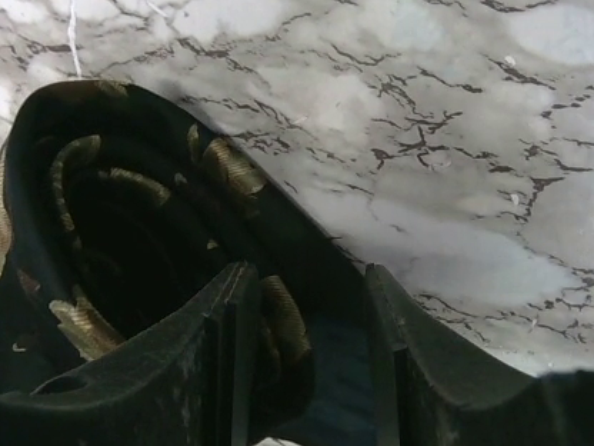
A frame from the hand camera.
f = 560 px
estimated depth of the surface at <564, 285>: 6 in
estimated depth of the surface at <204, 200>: 6 in
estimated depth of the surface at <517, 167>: 5 in
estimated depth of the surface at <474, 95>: 5 in
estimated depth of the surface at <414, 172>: 6 in
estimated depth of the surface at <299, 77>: 6 in
